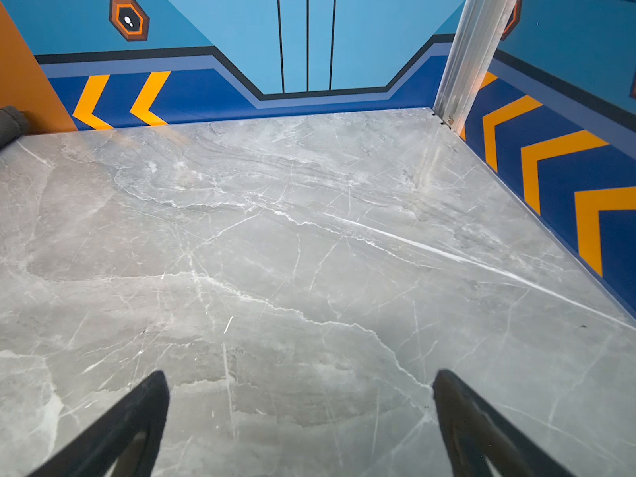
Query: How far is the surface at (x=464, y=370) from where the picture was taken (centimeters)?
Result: Looks like 17.6 cm.
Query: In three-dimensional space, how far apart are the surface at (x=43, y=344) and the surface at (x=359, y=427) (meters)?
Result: Just about 0.210 m.
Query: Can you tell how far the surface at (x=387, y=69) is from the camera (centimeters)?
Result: That's 40.8 cm.
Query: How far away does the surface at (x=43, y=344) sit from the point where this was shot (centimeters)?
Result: Its depth is about 17.0 cm.
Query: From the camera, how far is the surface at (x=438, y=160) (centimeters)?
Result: Maybe 32.3 cm.
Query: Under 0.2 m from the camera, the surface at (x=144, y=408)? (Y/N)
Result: Y
